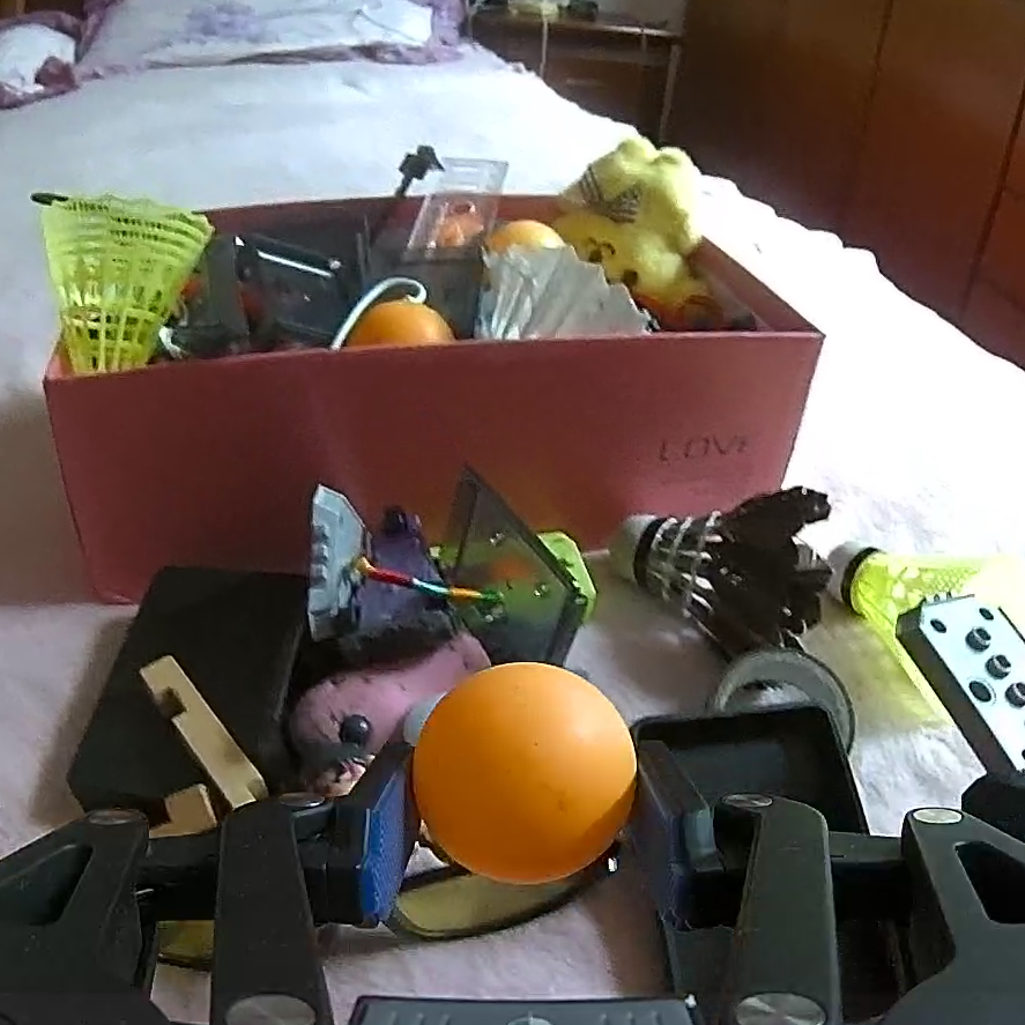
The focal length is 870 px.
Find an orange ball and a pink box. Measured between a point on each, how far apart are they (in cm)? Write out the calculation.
Orange ball: at (525, 763), depth: about 13.0 cm
Pink box: at (198, 460), depth: about 26.5 cm
Offset across the image: about 12.4 cm
Depth offset = 26.5 - 13.0 = 13.5 cm
Straight-line distance = sqrt(offset across the image^2 + depth offset^2) = sqrt(12.4^2 + 13.5^2) = 18.3 cm
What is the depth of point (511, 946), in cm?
21.1
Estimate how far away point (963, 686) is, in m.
0.206
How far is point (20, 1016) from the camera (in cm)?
5.3
